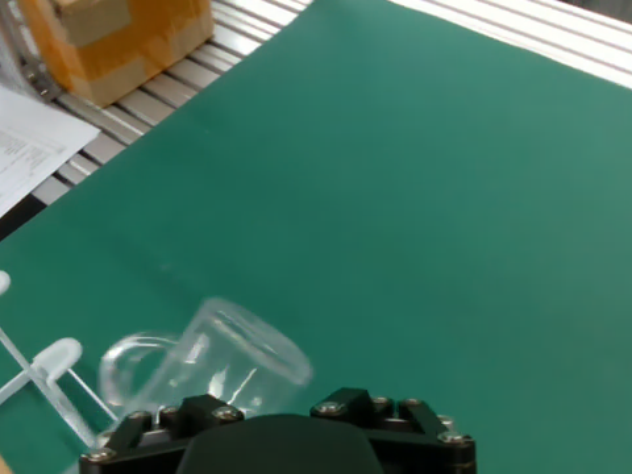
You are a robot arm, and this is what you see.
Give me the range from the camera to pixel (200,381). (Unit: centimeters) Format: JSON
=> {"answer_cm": 49}
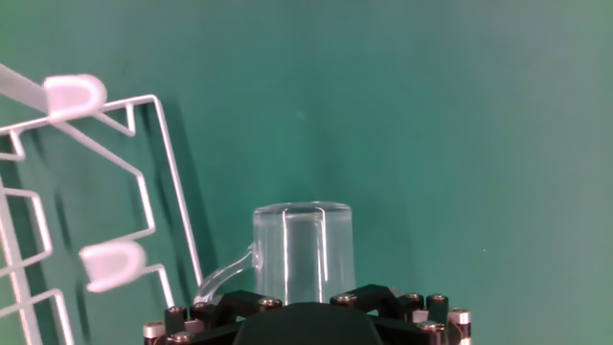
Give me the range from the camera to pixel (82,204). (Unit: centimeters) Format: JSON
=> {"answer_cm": 34}
